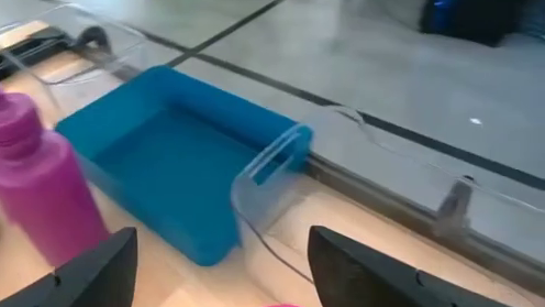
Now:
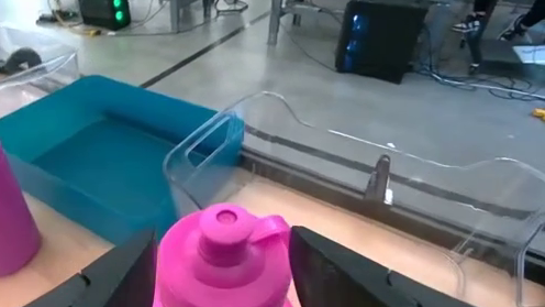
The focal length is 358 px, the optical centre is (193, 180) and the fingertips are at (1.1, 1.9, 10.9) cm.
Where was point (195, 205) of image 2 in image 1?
[253, 233]
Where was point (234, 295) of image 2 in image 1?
out of view
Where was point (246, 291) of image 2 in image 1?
out of view
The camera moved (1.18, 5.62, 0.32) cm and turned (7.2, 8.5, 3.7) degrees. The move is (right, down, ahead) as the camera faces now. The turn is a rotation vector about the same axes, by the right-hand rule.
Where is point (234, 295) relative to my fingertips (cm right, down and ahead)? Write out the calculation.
In image 1: out of view, so can't triangulate
Estimated depth ≈ 11.2 cm
Right of the camera = (x − centre x) × depth / focal length = (234 − 193) × 11.2 / 358 = 1.3 cm
Down from the camera = (y − centre y) × depth / focal length = (295 − 180) × 11.2 / 358 = 3.6 cm
Offset = (right, down, depth) − fingertips = (1.3, 3.6, 11.2) − (1.1, 1.9, 10.9) = (0.2, 1.7, 0.3) cm
Between the fingers? maybe
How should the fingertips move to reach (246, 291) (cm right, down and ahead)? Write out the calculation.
In image 1: out of view, so can't triangulate
Estimated depth ≈ 11.3 cm
Right of the camera = (x − centre x) × depth / focal length = (246 − 193) × 11.3 / 358 = 1.7 cm
Down from the camera = (y − centre y) × depth / focal length = (291 − 180) × 11.3 / 358 = 3.5 cm
Offset = (right, down, depth) − fingertips = (1.7, 3.5, 11.3) − (1.1, 1.9, 10.9) = (0.6, 1.6, 0.4) cm
Between the fingers? maybe
